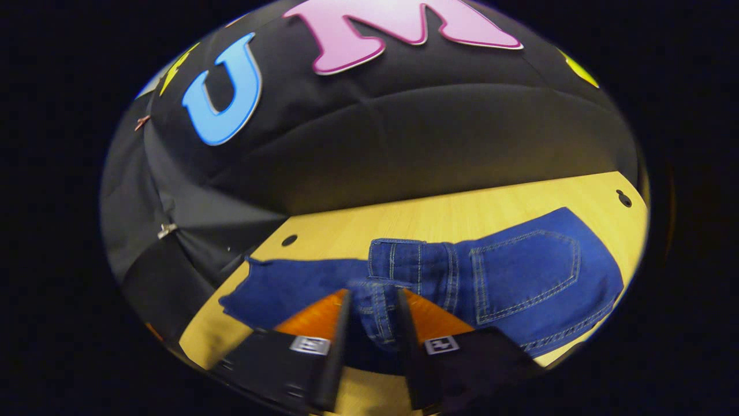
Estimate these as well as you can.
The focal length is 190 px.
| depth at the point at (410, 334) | 7.0 cm |
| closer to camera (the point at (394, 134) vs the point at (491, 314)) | the point at (491, 314) |
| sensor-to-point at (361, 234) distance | 28.4 cm |
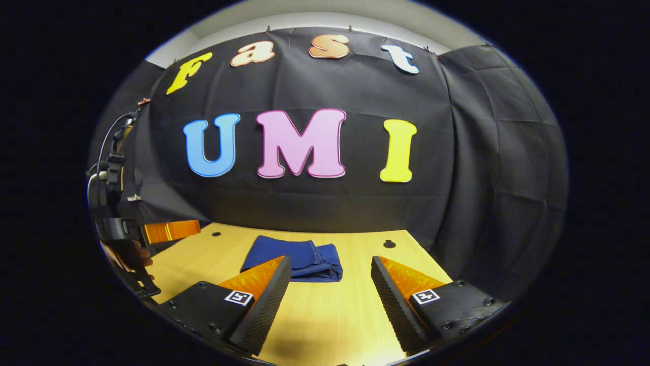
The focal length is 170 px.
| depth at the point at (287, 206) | 68.9 cm |
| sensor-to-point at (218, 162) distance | 60.3 cm |
